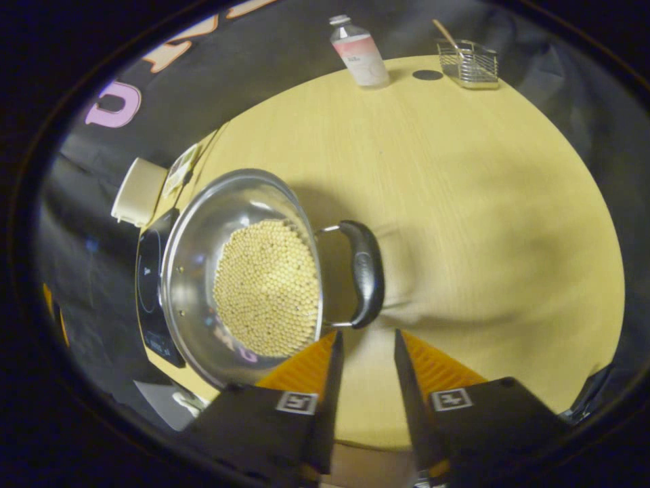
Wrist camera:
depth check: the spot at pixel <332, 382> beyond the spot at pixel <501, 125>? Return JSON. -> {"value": false}
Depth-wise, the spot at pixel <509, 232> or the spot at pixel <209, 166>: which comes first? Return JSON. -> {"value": "spot at pixel <509, 232>"}
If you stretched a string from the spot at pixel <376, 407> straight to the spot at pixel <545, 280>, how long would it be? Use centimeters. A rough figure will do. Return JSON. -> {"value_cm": 23}
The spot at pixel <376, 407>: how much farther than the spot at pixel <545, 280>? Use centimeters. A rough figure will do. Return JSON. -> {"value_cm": 5}
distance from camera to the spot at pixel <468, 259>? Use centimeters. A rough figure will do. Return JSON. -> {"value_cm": 17}
